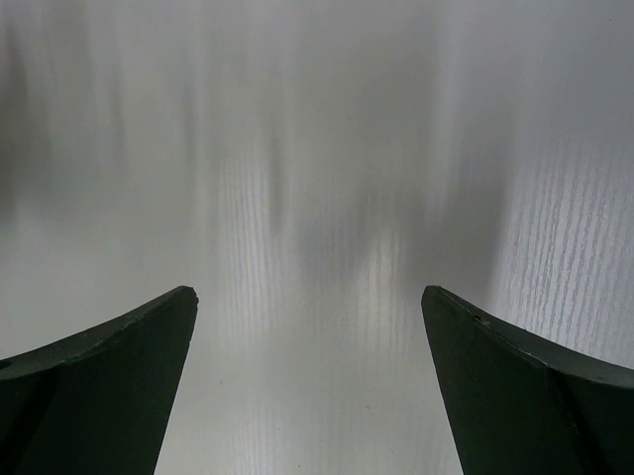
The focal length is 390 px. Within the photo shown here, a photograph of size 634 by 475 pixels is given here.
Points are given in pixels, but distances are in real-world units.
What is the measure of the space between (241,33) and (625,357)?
0.239 metres

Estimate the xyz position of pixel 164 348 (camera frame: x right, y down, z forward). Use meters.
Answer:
(-0.047, 0.034, 0.121)

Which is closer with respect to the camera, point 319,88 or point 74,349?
point 74,349

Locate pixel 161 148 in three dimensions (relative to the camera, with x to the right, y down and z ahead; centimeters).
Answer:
(-9.3, -5.5, 23.3)

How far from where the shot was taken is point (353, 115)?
0.622 ft

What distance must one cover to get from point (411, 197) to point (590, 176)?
0.242 ft

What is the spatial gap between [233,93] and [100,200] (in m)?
0.122

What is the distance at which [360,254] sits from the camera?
0.656 feet

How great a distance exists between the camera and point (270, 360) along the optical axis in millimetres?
230

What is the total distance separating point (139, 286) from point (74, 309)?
69mm

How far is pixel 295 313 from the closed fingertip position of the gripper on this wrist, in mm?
73

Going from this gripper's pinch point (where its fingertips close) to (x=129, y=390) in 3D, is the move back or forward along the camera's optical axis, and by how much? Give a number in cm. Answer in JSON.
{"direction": "back", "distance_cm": 5.1}

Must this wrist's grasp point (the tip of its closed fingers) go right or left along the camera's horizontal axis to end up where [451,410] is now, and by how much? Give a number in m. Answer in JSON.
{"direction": "right", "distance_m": 0.046}

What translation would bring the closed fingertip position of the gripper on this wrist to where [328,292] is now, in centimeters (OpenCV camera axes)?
(1.0, 0.8, 6.0)

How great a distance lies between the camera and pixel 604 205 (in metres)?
0.159

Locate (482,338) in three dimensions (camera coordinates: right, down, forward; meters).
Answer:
(0.042, 0.025, 0.096)

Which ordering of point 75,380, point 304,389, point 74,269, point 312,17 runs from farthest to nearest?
point 74,269 → point 304,389 → point 312,17 → point 75,380

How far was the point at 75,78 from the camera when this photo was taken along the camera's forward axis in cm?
24.8

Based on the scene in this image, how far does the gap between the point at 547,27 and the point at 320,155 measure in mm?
110

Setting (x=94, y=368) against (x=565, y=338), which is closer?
(x=94, y=368)

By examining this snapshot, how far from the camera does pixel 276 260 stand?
217 mm

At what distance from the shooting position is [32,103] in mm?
265

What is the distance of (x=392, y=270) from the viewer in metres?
0.195

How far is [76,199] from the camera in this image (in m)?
0.265

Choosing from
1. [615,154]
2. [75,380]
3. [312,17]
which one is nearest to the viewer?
[75,380]

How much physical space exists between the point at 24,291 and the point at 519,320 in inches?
13.65

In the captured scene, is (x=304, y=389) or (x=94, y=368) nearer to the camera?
(x=94, y=368)
